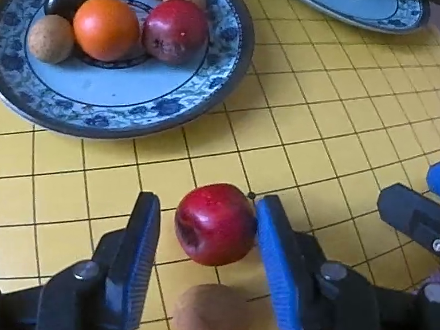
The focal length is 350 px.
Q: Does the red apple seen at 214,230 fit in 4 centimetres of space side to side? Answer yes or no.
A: Yes.
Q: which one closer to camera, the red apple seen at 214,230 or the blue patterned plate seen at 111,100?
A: Weighing the red apple seen at 214,230 against the blue patterned plate seen at 111,100 for camera distance, the nearer is the red apple.
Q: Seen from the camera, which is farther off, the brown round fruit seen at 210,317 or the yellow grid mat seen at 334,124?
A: Of the two, the brown round fruit seen at 210,317 and the yellow grid mat seen at 334,124, the farther is the yellow grid mat.
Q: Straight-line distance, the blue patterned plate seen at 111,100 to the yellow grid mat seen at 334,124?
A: The distance from the blue patterned plate seen at 111,100 to the yellow grid mat seen at 334,124 is 11.7 centimetres.
